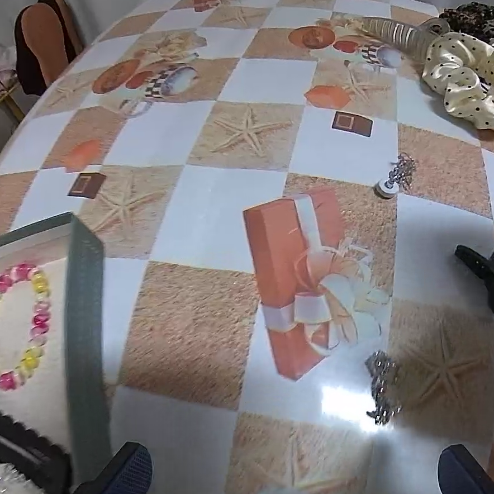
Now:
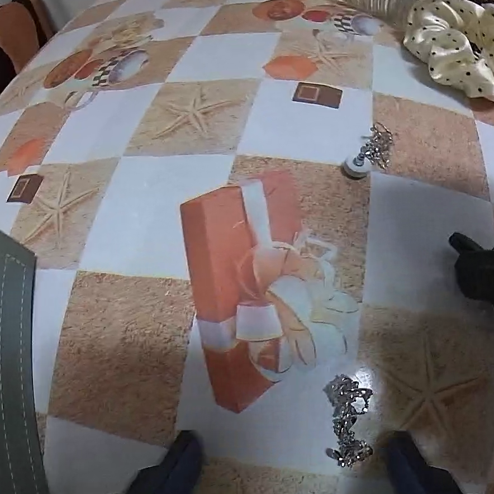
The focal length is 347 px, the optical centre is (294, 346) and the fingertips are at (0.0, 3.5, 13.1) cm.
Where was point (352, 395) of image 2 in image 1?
[386, 367]
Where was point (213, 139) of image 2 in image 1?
[267, 158]
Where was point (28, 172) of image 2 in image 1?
[88, 170]
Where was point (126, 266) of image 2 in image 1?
[195, 259]
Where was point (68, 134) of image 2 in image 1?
[126, 139]
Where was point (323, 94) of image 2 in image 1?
[357, 123]
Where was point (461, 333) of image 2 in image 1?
[467, 323]
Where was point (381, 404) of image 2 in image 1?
[408, 375]
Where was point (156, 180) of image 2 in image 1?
[218, 188]
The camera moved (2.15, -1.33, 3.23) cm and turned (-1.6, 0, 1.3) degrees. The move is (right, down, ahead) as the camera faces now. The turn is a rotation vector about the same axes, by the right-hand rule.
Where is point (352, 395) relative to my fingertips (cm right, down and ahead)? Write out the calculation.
In image 1: (386, 367)
Lens distortion: small
Corrected for the turn = (386, 367) rotated by (1.6, 0, -1.3) degrees = (386, 355)
Shift in y = 355 - 395 = -40 px
Pixels from centre = 355 - 346 = 9 px
Depth = (focal length · move down - pixels from centre · move ahead) / shift = (347 · (-1.33) - 9 · 3.23) / (-40) = (-461.51 - 29.07) / (-40) = -490.58 / (-40) = 12.3 cm
Right of the camera = (x - centre x) · depth / focal length = (352 - 294) · 12.3 / 347 = 2.1 cm
Down from the camera = (y - centre y) · depth / focal length = (395 - 346) · 12.3 / 347 = 1.7 cm
Offset = (right, down, depth) - fingertips = (2.1, 1.7, 12.3) - (0.0, 3.5, 13.1) = (2.1, -1.8, -0.8) cm
Would the fingertips close on that exact spot? no
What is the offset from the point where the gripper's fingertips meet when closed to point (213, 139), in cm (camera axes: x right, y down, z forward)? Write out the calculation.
In image 1: (267, 158)
Lens distortion: too large to triangulate
Depth ≈ 14.5 cm
Right of the camera ≈ -4.0 cm
Down from the camera ≈ -10.2 cm
Offset = (right, down, depth) - fingertips = (-4.0, -10.2, 14.5) - (0.0, 3.5, 13.1) = (-4.0, -13.7, 1.4) cm
Would the fingertips close on that exact spot? no
